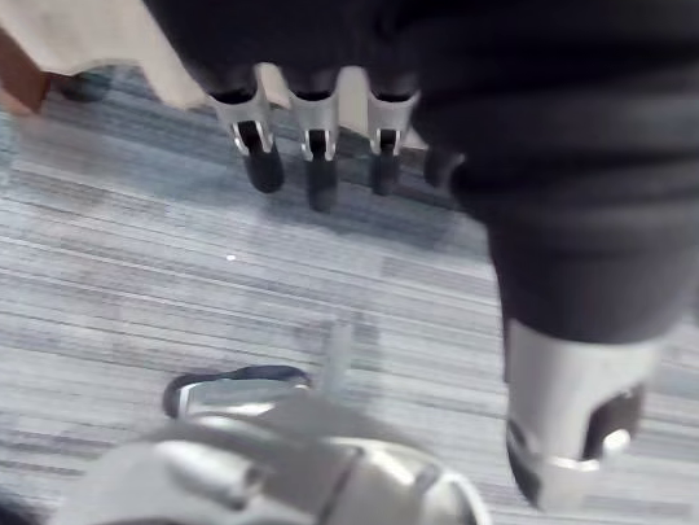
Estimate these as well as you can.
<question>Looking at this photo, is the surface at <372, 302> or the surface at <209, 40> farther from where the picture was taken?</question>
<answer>surface at <372, 302></answer>
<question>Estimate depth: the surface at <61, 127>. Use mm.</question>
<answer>512</answer>
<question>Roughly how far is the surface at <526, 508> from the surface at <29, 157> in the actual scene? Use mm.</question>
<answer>854</answer>
